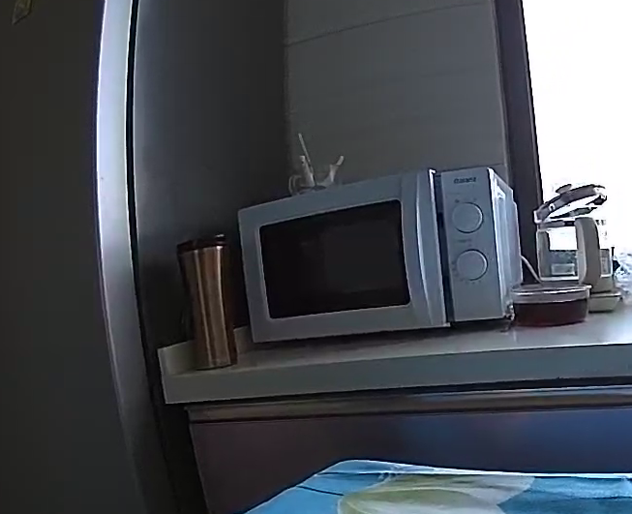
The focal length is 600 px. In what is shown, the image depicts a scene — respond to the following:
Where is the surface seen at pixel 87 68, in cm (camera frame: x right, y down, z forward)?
(-37.5, -31.3, 87.1)

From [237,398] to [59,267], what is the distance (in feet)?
1.176

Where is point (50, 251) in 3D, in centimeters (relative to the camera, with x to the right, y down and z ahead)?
(-42.8, -3.6, 89.4)

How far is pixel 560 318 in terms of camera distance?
2.855ft

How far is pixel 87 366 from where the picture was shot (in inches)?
33.78

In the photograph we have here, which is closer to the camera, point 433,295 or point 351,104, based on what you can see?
point 433,295

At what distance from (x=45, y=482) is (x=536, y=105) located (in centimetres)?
128.7

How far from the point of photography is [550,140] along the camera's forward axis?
4.268ft

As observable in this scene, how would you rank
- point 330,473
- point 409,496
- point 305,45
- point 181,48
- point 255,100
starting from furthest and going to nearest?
1. point 305,45
2. point 255,100
3. point 181,48
4. point 330,473
5. point 409,496

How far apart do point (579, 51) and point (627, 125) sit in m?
0.219

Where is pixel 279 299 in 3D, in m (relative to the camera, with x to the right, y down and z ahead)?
(-0.064, 0.072, 1.047)

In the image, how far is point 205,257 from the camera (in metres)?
0.922

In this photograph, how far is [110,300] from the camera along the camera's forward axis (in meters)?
0.851

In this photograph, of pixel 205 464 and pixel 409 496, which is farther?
pixel 205 464

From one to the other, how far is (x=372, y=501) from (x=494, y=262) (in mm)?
519

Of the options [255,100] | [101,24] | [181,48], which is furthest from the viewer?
[255,100]

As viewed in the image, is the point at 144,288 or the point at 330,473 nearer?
the point at 330,473

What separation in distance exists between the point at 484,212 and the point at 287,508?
571 millimetres

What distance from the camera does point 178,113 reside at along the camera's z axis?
1040mm

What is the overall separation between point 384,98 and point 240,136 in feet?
1.128

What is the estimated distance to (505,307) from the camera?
89.3cm

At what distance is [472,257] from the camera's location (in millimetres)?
896

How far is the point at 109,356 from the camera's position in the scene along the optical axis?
83.6 centimetres
